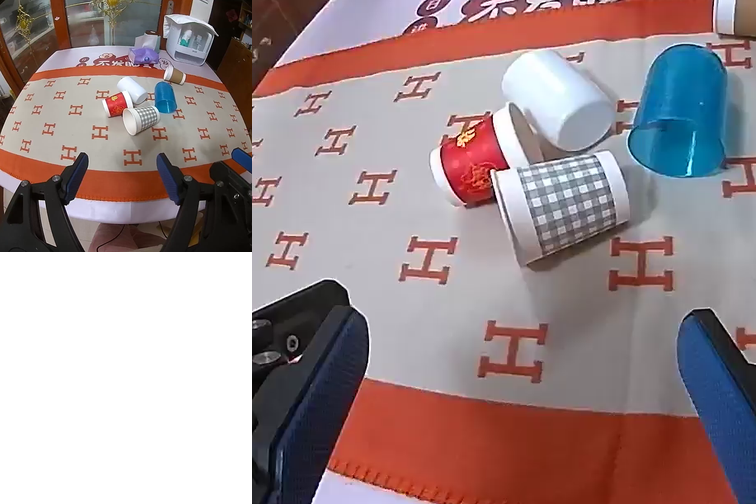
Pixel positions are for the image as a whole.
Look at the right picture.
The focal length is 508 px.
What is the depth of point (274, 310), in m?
0.143
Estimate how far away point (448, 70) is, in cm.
59.4
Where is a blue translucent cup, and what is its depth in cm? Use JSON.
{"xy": [681, 112], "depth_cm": 35.5}
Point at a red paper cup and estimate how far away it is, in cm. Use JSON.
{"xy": [476, 161], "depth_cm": 40.2}
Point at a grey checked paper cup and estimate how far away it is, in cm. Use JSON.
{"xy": [566, 209], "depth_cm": 34.5}
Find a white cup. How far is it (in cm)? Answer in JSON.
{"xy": [556, 101], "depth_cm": 41.8}
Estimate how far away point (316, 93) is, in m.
0.675
